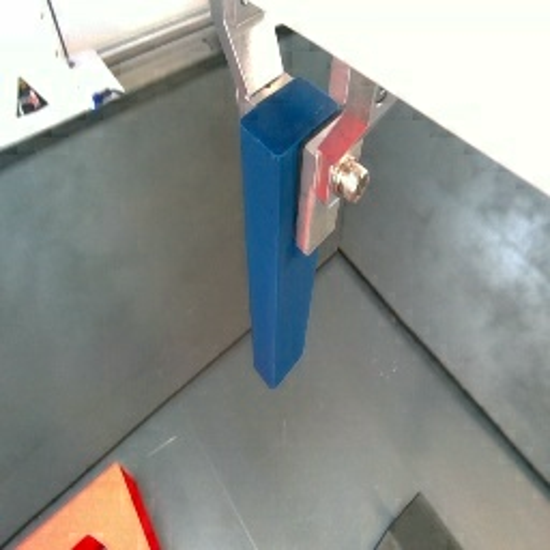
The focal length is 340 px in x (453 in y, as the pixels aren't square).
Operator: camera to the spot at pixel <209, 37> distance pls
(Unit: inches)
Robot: Somewhere near 32.6 inches.
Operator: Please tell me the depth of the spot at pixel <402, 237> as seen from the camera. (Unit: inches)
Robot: Around 16.3 inches.
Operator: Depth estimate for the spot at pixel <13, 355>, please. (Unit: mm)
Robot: Somewhere near 280 millimeters.
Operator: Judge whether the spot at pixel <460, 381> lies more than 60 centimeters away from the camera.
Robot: no
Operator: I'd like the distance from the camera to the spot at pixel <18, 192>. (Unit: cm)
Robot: I'd estimate 27.3 centimeters.
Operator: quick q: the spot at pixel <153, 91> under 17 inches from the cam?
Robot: yes
